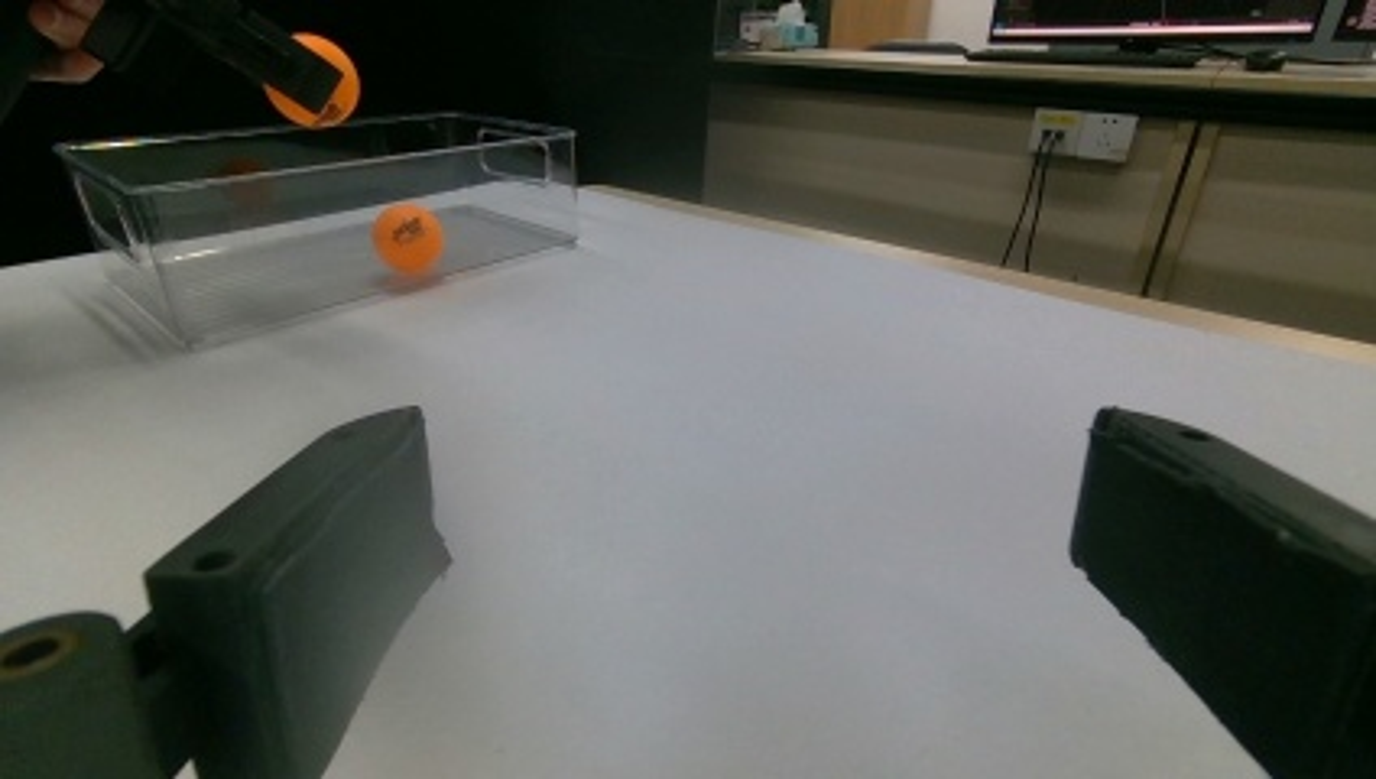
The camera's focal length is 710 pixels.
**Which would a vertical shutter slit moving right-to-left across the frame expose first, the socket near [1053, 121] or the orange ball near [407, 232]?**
The socket.

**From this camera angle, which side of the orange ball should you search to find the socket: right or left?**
Right.

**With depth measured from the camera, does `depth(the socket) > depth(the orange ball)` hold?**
Yes.

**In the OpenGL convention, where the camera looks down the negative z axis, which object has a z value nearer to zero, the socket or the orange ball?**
The orange ball.

